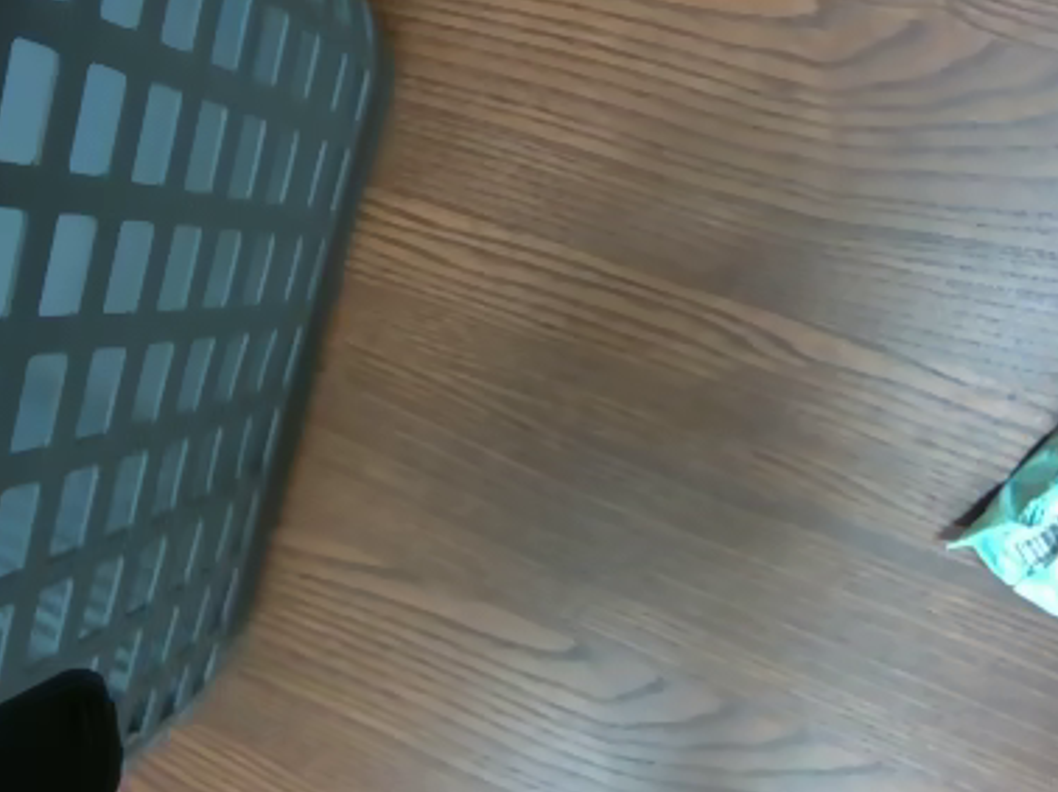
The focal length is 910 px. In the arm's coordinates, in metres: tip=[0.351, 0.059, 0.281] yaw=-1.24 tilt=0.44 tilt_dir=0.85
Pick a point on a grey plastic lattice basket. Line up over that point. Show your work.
Grey plastic lattice basket: at (79, 68)
Going straight down, the gripper lands at: (732, 431)
Error right in the picture ≈ -0.137 m
Error up in the picture ≈ 0.099 m
Picture right, in the arm's axes = (cos(yaw), sin(yaw)) = (cos(-1.24), sin(-1.24)) = (0.325, -0.946)
Picture up, in the arm's axes = (-sin(yaw), cos(yaw)) = (0.946, 0.325)
Move = error right × picture right + error up × picture up = -0.137 × (0.325, -0.946) + 0.099 × (0.946, 0.325) = (0.049, 0.162) m
New position = tip + move = (0.351, 0.059) + (0.049, 0.162) = (0.400, 0.221) m
Distance to move = √(0.049² + 0.162²) = 0.169 m
Already lined up (within 0.02 m)? 0.169 ≥ 0.02, so no
